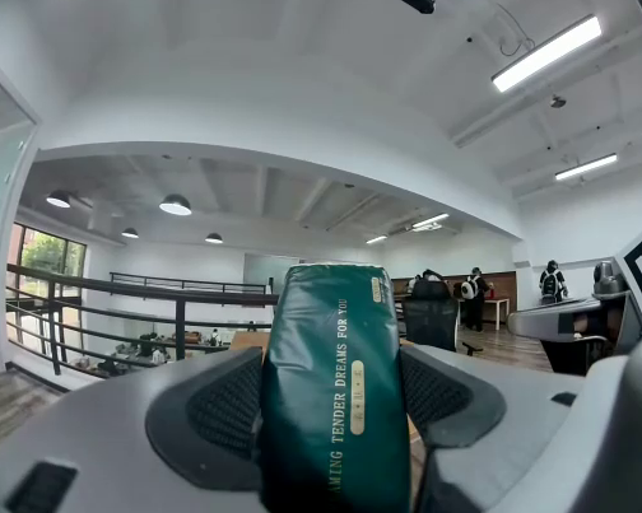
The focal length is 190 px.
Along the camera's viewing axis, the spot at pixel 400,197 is 2.10 m out.
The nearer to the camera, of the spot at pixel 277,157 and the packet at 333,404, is the packet at 333,404.
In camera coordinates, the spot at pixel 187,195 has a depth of 4.92 m.
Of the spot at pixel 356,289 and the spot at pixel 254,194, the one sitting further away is the spot at pixel 254,194.
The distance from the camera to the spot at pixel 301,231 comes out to 7.03 m.
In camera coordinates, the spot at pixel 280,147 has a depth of 1.51 m.
